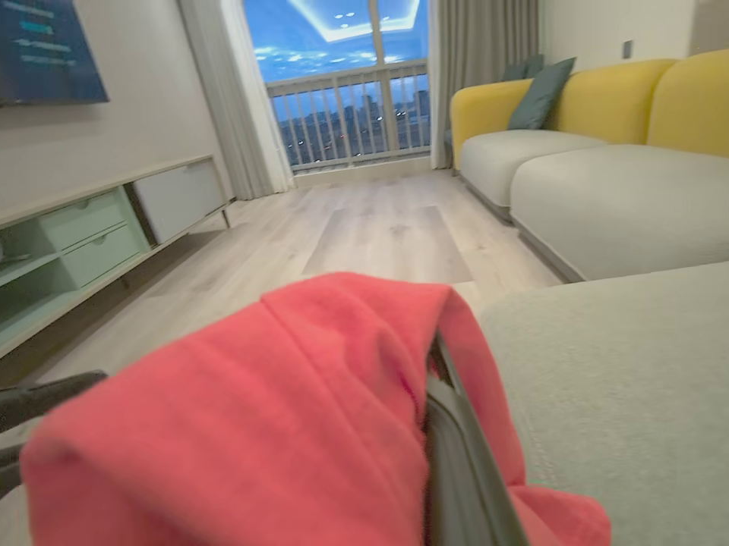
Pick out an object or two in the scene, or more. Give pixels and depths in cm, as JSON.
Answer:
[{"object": "low TV cabinet", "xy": [73, 242], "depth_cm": 157.6}]

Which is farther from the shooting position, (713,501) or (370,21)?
(370,21)

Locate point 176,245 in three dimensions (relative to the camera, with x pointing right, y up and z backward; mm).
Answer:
(-1271, 187, -2732)

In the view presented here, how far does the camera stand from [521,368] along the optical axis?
41.6cm

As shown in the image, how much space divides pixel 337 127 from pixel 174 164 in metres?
2.322

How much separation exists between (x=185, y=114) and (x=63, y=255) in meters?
2.099

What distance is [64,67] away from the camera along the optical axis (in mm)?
1956

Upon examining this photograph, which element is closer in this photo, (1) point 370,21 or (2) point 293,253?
(2) point 293,253

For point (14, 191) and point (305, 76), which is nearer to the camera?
point (14, 191)

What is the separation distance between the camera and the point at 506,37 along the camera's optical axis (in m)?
3.403

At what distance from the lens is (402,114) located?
13.644 feet

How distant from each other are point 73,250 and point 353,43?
11.443 ft

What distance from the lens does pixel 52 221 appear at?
1.498 m

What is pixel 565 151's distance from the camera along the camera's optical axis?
1.636 meters

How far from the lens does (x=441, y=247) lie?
184.3 centimetres

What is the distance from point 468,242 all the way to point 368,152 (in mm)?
2801

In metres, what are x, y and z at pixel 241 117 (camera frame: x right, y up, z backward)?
(-1.135, 1.460, -3.676)

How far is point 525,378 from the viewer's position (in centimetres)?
39.9
